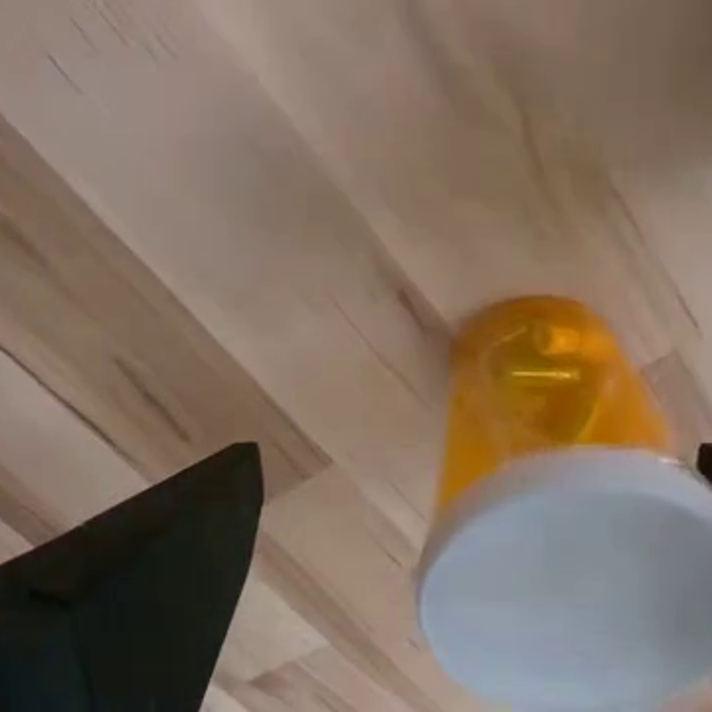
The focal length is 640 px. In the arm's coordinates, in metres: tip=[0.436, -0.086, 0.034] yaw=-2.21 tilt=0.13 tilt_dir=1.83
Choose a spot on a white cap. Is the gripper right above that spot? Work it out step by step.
White cap: at (586, 570)
Going straight down, the gripper lands at: (486, 467)
Offset right in the image ≈ 0.012 m
Offset up in the image ≈ 0.004 m
Image right, in the arm's axes = (cos(yaw), sin(yaw)) = (cos(-2.21), sin(-2.21)) = (-0.597, -0.803)
Image up, in the arm's axes = (-sin(yaw), cos(yaw)) = (0.803, -0.597)
Move = offset right × image right + offset up × image up = 0.012 × (-0.597, -0.803) + 0.004 × (0.803, -0.597) = (-0.004, -0.012) m
Goal = tip + move = (0.436, -0.086) + (-0.004, -0.012) = (0.432, -0.098) m
Distance to move = √((-0.004)² + (-0.012)²) = 0.013 m
Lined up (within 0.02 m)? 0.013 < 0.02, so yes
